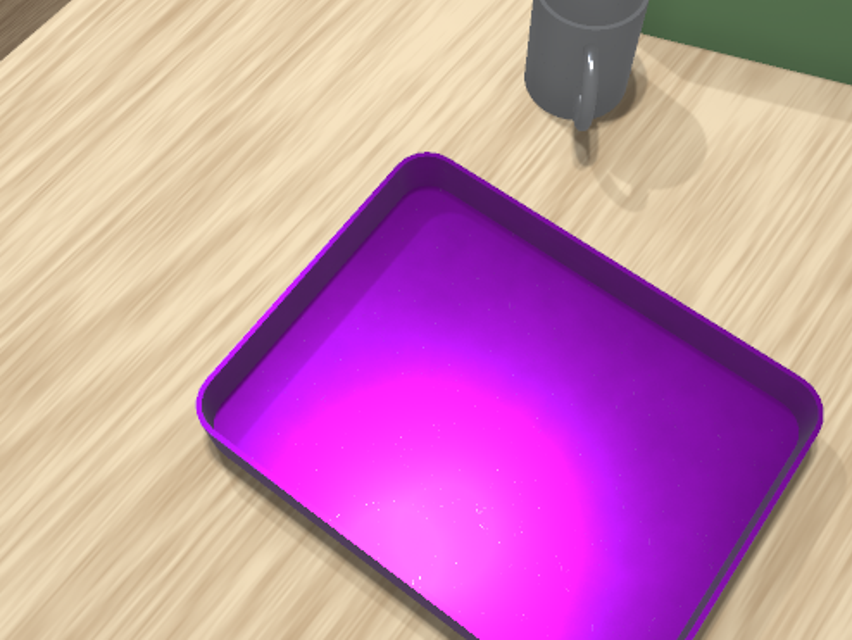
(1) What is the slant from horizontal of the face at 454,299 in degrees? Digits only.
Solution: 0
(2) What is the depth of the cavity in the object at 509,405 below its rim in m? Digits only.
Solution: 0.04
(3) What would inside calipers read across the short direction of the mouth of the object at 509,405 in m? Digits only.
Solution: 0.23
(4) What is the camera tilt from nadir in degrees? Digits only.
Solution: 24
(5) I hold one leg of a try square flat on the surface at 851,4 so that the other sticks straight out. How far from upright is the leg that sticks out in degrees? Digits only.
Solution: 90
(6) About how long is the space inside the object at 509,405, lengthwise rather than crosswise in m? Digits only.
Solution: 0.30
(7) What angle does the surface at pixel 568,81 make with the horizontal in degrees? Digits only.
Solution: 90
